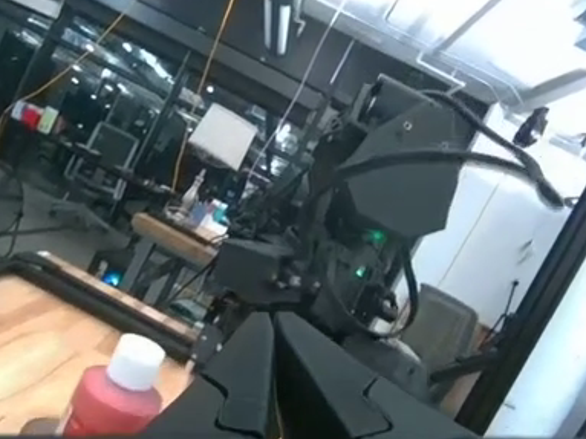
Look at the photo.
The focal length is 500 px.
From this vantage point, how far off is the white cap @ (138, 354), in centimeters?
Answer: The depth is 27.2cm.
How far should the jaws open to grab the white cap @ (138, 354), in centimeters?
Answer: Around 2.6cm, I'd say.
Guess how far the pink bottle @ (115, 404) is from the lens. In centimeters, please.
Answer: 25.8cm from the camera.
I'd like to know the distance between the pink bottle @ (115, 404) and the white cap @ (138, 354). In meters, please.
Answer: It's about 0.029m.
